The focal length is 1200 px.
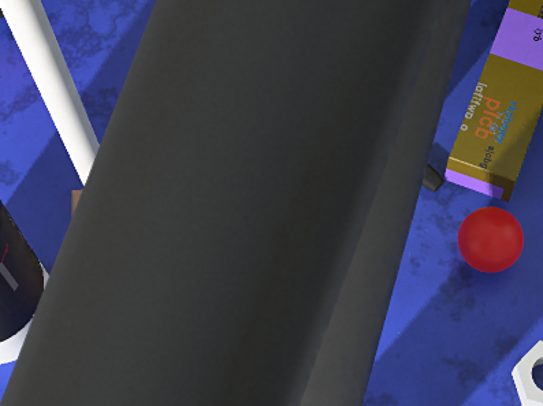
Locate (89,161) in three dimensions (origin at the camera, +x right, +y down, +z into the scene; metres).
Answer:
(-0.099, -0.022, 0.662)

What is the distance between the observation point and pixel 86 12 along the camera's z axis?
0.884 m

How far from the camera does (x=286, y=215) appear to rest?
21.0cm

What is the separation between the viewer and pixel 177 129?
211 millimetres

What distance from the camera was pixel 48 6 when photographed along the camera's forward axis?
887 mm

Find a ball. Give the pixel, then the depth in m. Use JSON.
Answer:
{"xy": [490, 239], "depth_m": 0.758}

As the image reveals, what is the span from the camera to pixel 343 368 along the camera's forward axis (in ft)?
1.468

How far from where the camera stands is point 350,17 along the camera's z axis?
21.2cm

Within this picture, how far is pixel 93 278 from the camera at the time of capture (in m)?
0.212

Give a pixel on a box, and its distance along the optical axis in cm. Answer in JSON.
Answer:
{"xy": [523, 60], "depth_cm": 81.2}

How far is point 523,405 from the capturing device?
2.474 feet

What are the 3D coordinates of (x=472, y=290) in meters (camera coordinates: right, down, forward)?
(0.132, 0.058, 0.788)
